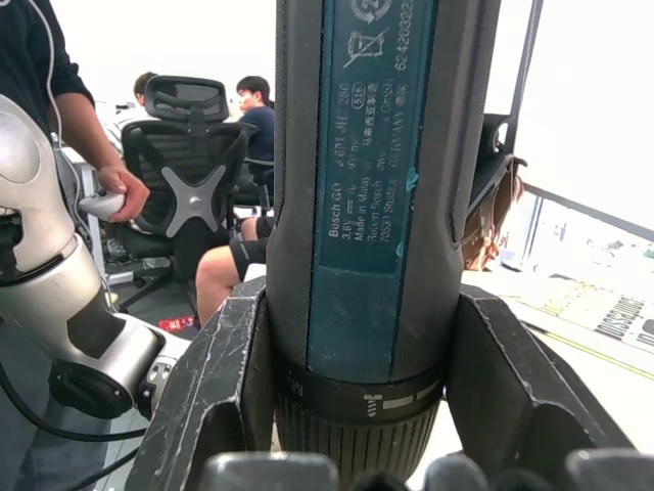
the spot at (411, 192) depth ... 2.5 inches
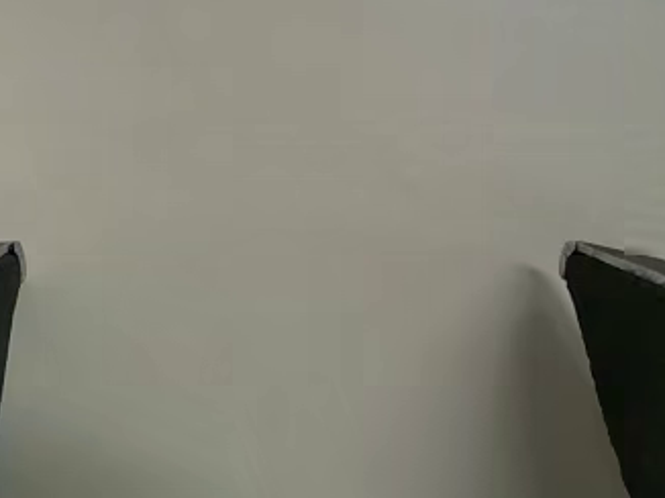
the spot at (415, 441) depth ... 3.9 inches
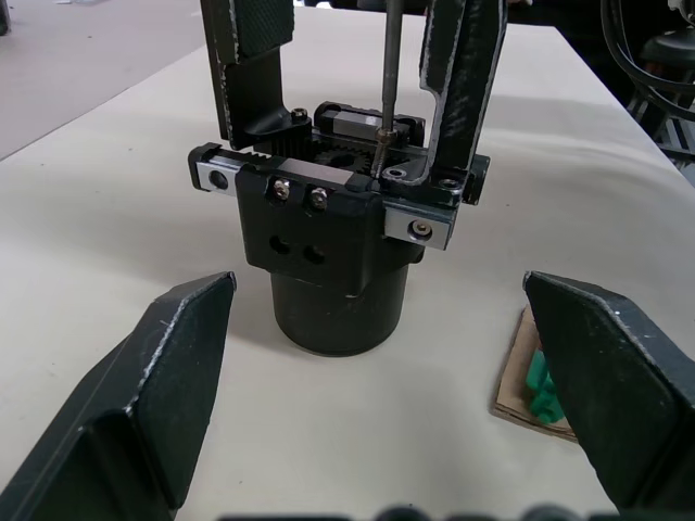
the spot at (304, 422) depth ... 4.9 inches
